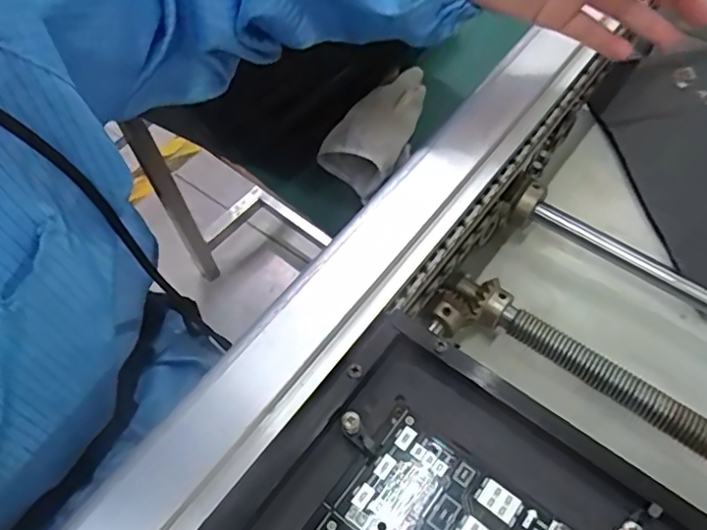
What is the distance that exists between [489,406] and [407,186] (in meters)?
0.347

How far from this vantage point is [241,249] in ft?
4.337

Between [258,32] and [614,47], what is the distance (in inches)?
8.74

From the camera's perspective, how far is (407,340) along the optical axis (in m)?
0.272

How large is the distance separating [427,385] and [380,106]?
346 millimetres

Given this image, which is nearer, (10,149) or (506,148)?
(10,149)

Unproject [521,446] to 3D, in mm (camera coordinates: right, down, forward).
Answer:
(75, 81, 249)

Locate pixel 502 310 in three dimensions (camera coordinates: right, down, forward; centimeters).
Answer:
(9.6, 3.0, 36.1)

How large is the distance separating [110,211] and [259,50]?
0.536 ft

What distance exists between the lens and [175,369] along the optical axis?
1.318 feet

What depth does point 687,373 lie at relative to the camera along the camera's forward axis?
38.0 cm

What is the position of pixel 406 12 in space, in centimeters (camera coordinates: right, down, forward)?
(2.9, -14.1, 31.1)

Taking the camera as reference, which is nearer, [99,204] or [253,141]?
[99,204]

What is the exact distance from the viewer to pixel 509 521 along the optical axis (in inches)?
9.19

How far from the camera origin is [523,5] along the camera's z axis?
32.4 cm

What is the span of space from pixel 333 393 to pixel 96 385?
0.126m

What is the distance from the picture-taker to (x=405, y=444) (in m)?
0.253

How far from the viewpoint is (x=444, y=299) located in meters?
0.358

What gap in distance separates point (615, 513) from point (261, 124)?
434 millimetres

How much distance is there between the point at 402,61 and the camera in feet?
1.953

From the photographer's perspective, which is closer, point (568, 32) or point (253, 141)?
point (568, 32)

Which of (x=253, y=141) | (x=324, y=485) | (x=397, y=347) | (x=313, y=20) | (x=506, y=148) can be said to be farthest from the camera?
(x=253, y=141)

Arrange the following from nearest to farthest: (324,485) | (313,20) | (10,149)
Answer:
(10,149), (324,485), (313,20)
